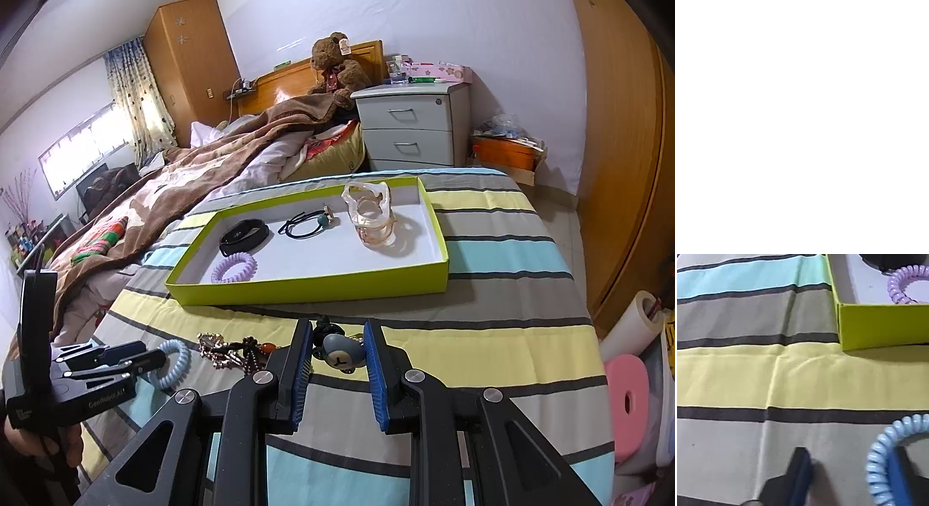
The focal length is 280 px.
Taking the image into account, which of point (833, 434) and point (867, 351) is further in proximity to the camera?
point (867, 351)

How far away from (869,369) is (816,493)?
0.072 meters

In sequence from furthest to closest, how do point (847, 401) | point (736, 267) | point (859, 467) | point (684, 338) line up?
point (736, 267) → point (684, 338) → point (847, 401) → point (859, 467)

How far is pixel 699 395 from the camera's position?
0.159 meters

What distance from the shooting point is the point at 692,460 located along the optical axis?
0.137 meters

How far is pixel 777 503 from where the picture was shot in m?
0.084

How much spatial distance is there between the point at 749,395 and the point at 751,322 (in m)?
0.058

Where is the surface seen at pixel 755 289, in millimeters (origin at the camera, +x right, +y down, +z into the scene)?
(-39, -70, 209)

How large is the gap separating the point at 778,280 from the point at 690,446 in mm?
139

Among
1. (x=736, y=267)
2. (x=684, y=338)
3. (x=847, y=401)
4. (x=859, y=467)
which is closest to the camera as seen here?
(x=859, y=467)

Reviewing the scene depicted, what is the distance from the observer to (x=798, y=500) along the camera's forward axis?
9.1 centimetres

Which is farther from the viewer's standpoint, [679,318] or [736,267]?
[736,267]

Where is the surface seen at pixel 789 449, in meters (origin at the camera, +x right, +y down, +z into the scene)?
(-0.007, 0.034, 0.132)

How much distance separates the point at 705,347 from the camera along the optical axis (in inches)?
7.12

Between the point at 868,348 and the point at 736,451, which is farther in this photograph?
the point at 868,348

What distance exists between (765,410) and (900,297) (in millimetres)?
109

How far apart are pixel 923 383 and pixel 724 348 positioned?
0.409 feet

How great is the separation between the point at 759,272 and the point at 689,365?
0.101 m

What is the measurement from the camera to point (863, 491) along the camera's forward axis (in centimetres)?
11.5

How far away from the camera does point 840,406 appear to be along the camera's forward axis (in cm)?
14.1

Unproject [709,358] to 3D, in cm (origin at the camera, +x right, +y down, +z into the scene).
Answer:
(-6.2, -1.4, 17.5)

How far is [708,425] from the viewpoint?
0.147 m

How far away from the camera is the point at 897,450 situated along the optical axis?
11.0 cm
